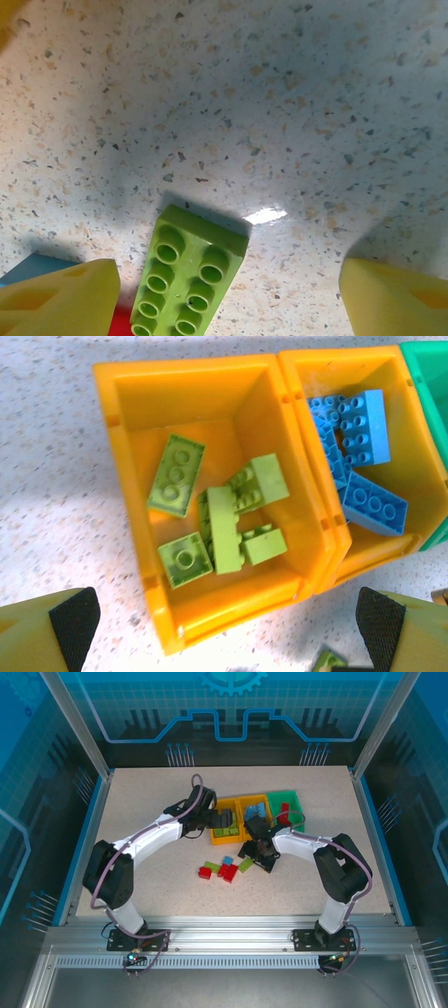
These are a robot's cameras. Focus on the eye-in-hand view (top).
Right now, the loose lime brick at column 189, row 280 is 1.6 cm from the gripper tips.
